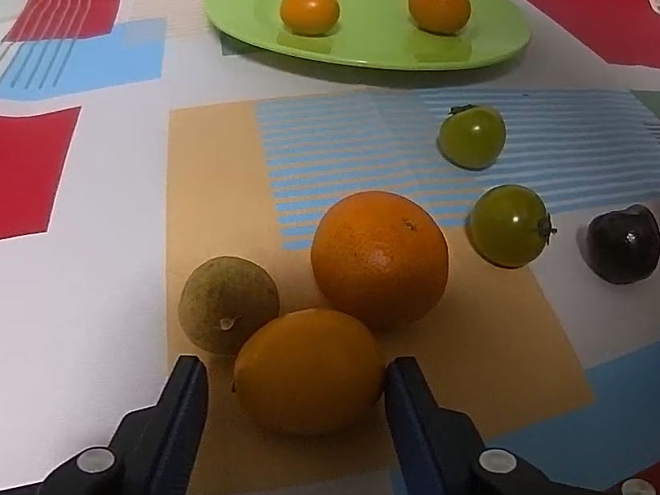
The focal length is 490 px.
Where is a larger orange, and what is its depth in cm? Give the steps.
Position in the image: (379, 254)
Endpoints: (319, 225), (443, 292)
Size in the image = sqrt((443 - 319)^2 + (292 - 225)^2) = 141 px
True size: about 4.0 cm
Distance from the camera = focal length * true size / size in the image = 490 * 4.0 / 141 = 13.9 cm
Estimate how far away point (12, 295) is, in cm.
15.5
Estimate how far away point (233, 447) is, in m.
0.123
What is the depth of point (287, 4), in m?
0.268
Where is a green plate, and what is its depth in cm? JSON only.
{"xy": [374, 34], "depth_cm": 28.6}
